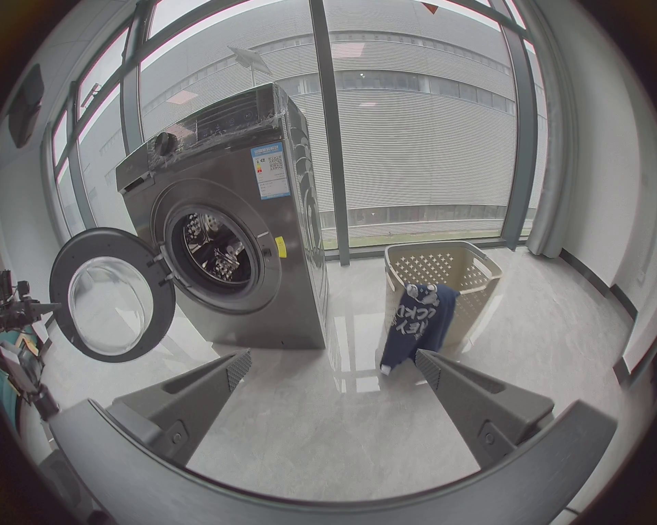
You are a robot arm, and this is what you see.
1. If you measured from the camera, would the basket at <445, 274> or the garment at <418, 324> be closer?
garment
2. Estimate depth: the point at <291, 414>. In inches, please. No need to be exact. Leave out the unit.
18
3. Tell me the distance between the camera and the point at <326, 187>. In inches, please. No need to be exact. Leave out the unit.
41
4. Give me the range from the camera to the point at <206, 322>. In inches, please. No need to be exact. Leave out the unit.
24
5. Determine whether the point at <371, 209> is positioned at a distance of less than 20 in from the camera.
no
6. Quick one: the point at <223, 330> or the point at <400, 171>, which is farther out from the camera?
point at <400, 171>
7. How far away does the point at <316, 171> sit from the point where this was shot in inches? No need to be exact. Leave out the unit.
39
